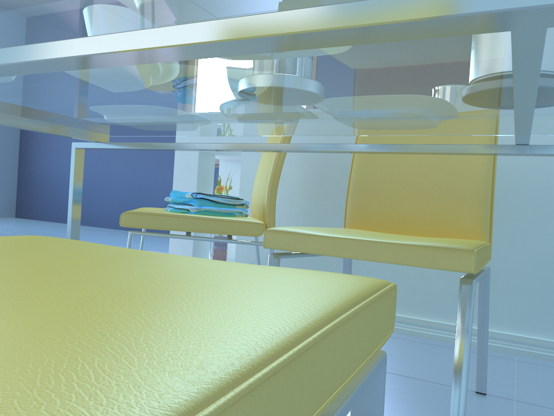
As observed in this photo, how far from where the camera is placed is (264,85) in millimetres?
609

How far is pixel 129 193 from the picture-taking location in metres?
5.16

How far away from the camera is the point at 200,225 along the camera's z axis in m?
1.29

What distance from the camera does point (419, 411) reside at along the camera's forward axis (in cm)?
103

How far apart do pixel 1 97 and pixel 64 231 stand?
13.6ft

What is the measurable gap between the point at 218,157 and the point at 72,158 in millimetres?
1089

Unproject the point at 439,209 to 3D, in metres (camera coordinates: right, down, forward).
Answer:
(0.39, 0.00, 1.15)

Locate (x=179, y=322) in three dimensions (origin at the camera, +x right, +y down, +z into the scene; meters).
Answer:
(-0.04, 0.05, 0.21)

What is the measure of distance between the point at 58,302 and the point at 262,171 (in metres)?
1.36

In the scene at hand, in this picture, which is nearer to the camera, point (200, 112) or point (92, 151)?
point (200, 112)

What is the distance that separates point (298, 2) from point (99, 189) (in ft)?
17.7

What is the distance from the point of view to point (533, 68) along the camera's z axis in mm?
386

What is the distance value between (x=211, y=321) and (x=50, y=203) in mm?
6122

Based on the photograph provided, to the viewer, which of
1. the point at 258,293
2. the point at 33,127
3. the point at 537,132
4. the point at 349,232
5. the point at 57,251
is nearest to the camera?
the point at 258,293

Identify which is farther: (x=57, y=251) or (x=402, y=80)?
(x=402, y=80)

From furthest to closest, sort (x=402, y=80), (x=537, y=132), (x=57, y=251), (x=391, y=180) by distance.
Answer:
(x=391, y=180), (x=537, y=132), (x=402, y=80), (x=57, y=251)

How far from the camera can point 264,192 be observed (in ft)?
4.77

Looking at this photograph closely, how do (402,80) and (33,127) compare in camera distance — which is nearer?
(402,80)

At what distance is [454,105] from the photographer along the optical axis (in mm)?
653

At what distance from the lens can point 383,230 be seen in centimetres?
122

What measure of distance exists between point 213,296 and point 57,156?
6.02 m

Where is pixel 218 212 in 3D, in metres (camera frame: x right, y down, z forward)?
(-0.17, 0.01, 1.38)

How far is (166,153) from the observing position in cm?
493
